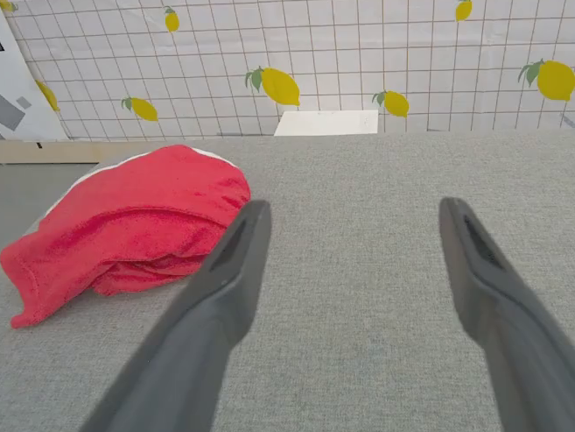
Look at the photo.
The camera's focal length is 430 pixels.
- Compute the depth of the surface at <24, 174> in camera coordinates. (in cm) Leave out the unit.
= 121.0
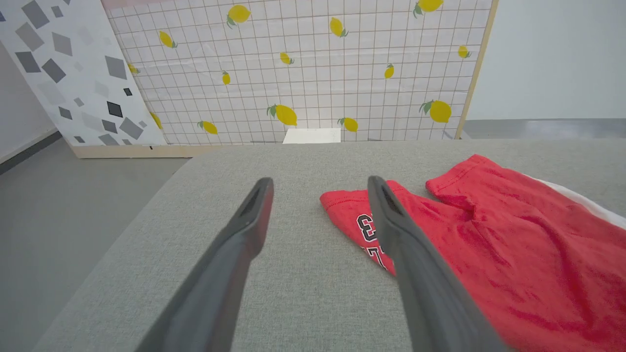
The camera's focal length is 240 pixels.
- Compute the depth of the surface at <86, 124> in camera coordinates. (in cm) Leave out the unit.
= 106.0
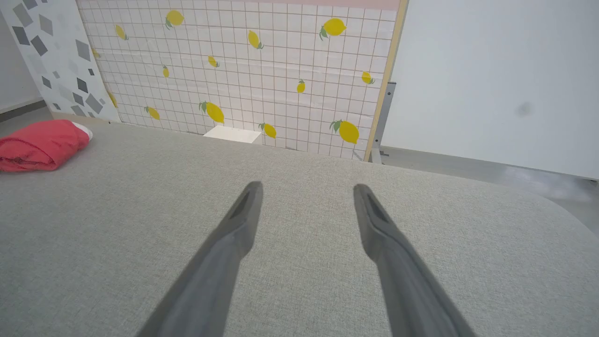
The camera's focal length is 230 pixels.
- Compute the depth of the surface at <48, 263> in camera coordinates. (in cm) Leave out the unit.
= 23.0
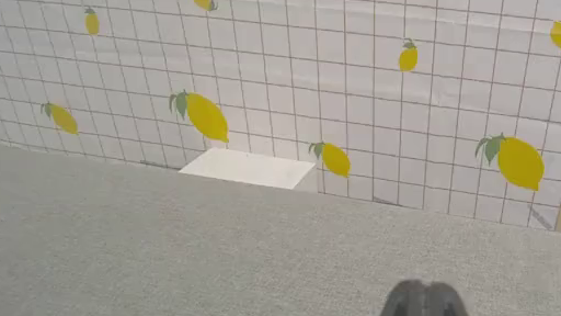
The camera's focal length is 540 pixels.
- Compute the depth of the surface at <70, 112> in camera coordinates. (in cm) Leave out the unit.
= 123.9
